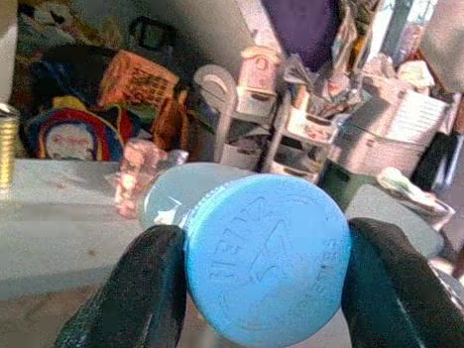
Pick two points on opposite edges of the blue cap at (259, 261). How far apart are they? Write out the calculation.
True size ≈ 3.7 cm
Edges: (185, 261), (347, 261)
Size in pixels = 347 − 185 = 162 px
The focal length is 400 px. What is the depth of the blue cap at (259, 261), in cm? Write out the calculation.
Depth = focal length × true size / size in pixels = 400 × 3.7 / 162 = 9.1 cm
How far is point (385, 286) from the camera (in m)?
0.072
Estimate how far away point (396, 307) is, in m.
0.067
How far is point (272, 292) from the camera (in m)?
0.089
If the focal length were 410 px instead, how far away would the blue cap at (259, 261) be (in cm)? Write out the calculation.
Depth = focal length × true size / size in pixels = 410 × 3.7 / 162 = 9.4 cm
